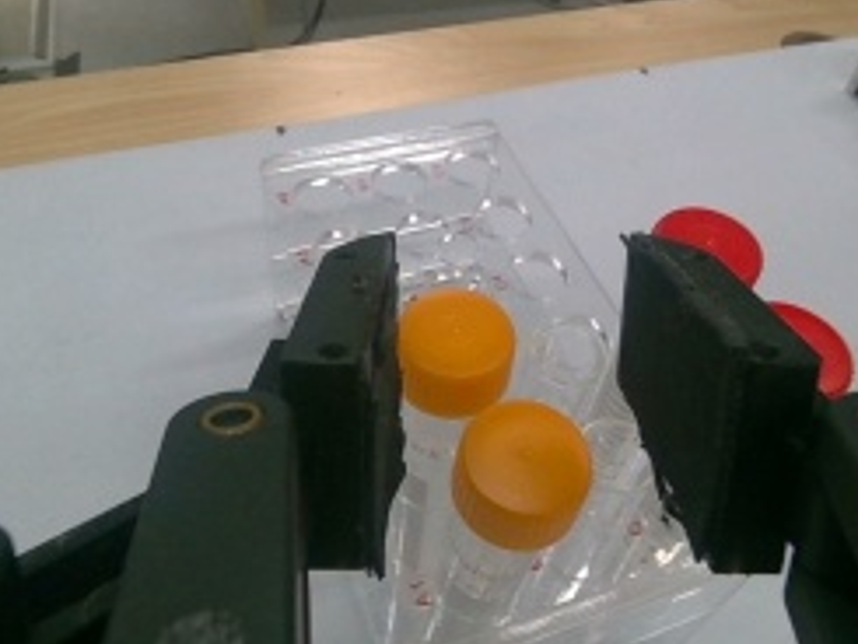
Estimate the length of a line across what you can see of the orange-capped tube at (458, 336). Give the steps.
Actual size ≈ 2.1 cm
Opposite edges: (458, 292), (458, 414)
Apparent size = 414 - 292 = 122 px
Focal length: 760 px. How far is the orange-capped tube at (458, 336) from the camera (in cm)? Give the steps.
Depth = focal length * actual size / apparent size = 760 * 2.1 / 122 = 13.1 cm
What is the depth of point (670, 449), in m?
0.094
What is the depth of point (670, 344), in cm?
9.4
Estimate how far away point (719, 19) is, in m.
0.502
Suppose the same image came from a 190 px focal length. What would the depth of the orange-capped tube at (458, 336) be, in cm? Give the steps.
Depth = focal length * actual size / apparent size = 190 * 2.1 / 122 = 3.3 cm
